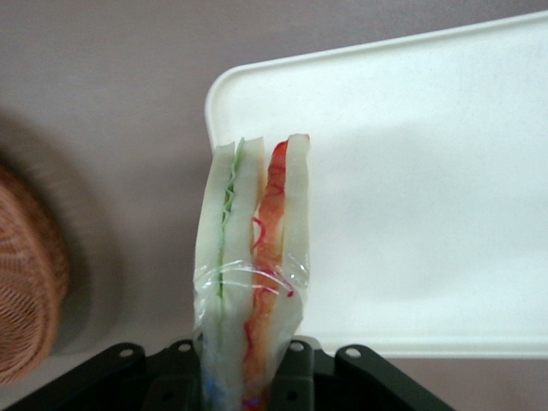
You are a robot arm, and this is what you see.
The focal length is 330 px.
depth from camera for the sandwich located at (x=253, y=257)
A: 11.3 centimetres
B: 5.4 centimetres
A

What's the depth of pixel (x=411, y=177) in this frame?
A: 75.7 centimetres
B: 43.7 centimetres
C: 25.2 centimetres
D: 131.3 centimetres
C

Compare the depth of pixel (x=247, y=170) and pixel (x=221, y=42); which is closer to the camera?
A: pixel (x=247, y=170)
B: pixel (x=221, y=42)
A

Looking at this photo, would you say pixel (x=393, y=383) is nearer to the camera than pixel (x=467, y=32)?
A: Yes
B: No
A

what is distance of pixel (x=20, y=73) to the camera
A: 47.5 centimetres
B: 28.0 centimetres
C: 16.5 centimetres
B

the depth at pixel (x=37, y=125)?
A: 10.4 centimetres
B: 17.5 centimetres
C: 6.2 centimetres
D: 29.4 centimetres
D

